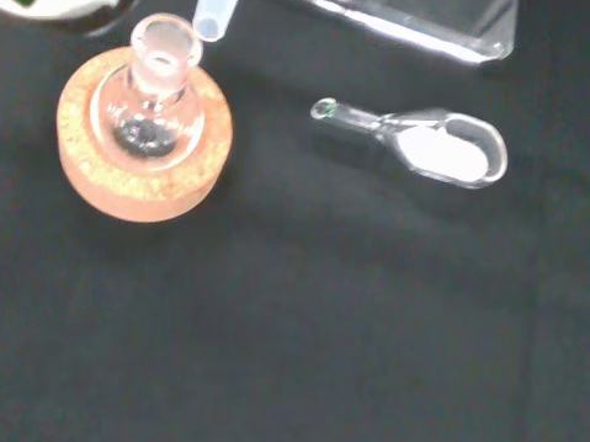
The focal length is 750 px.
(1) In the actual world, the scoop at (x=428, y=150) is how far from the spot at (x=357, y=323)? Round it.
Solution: 0.10 m
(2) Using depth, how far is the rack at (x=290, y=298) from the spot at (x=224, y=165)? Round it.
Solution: rack not found
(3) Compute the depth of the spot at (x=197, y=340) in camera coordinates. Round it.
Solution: 0.34 m
